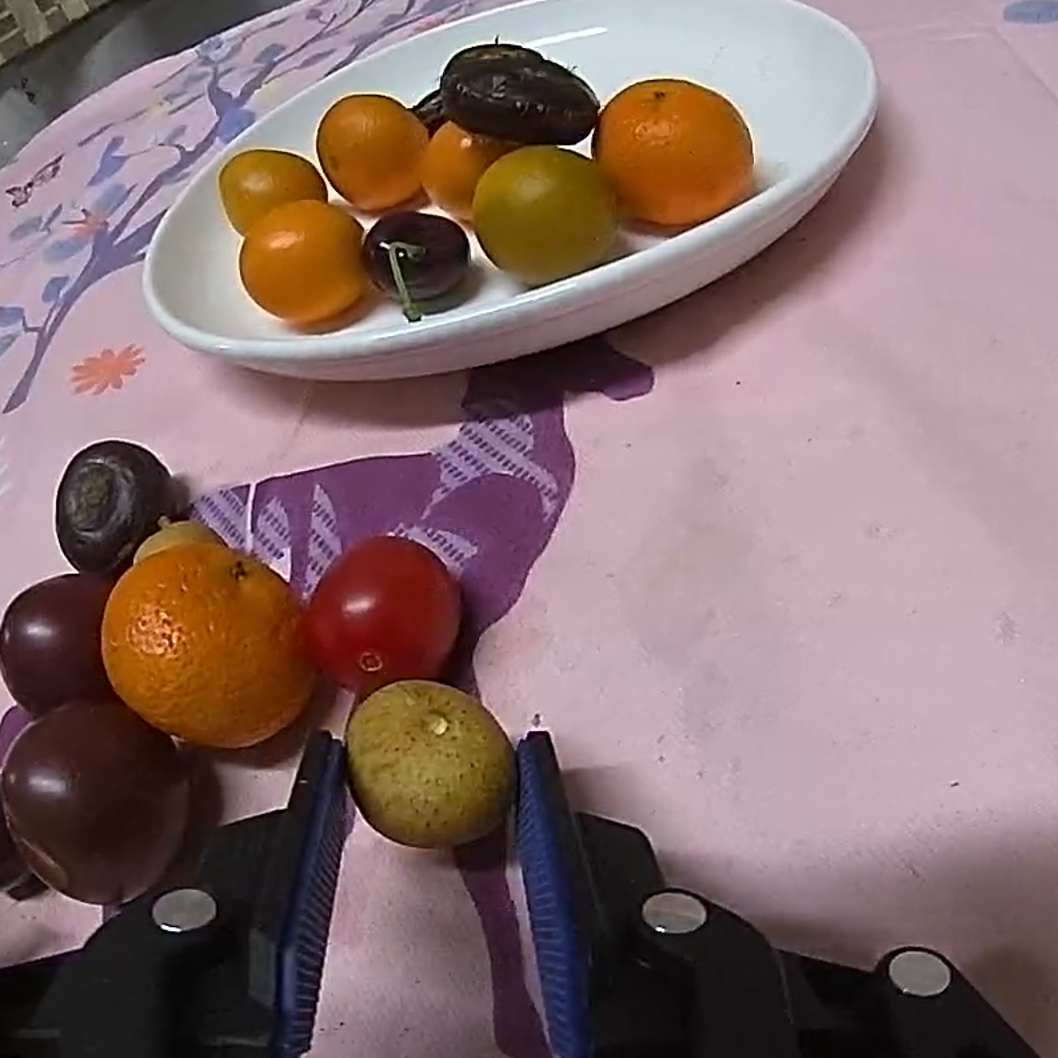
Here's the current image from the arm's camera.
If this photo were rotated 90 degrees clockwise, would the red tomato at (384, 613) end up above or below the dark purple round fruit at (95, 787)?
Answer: below
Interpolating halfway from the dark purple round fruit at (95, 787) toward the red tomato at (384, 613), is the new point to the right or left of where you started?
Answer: right
